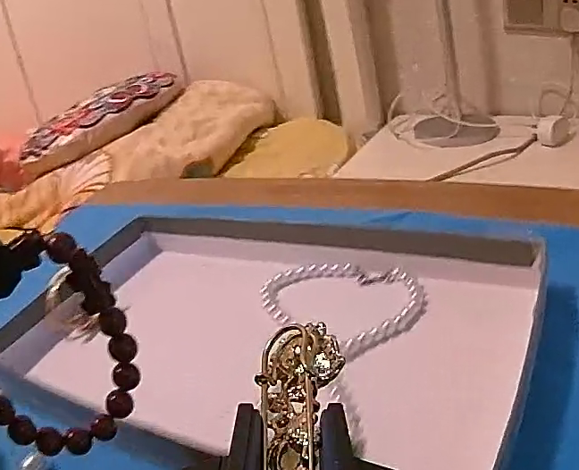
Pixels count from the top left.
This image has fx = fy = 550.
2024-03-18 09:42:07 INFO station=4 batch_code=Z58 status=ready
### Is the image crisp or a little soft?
A little soft and grainy.

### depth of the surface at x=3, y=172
122.8 cm

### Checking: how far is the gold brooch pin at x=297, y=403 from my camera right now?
12.4 cm

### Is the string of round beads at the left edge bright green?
No, the beads are dark reddish-brown.

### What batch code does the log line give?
Z58

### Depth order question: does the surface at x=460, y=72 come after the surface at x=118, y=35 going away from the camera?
No

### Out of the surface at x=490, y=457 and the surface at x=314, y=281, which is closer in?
The surface at x=490, y=457

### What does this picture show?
A gripper holds a gold-coloured piece of jewellery over a shallow white box with a pearl necklace in it, with a string of dark beads on the left and cushions or bedding in the background.

